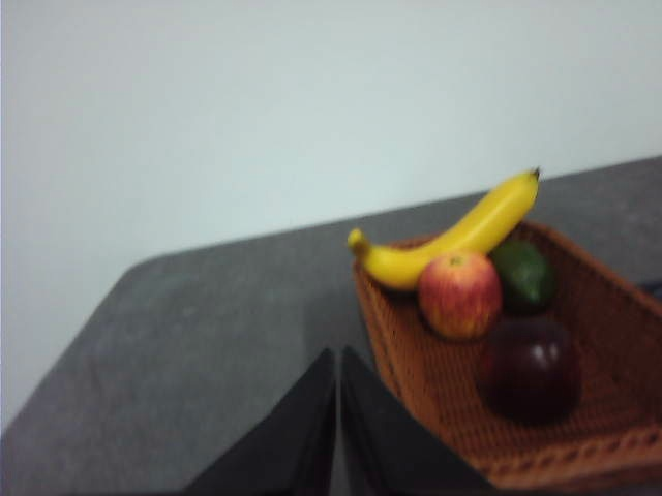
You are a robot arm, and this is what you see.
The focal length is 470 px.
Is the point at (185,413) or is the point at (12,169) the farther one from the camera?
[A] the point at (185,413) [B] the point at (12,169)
[B]
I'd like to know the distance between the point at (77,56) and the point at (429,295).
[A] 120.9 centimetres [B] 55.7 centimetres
[B]
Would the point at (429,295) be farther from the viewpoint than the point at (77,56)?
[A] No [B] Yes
[A]
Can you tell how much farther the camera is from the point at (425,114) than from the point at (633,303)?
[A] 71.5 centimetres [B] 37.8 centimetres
[B]
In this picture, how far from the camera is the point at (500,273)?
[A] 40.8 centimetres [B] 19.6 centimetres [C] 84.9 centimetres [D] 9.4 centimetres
[A]
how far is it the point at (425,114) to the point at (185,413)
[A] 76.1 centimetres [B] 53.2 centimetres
[B]
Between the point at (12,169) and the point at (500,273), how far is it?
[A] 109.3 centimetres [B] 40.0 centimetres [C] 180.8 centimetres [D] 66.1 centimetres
[D]
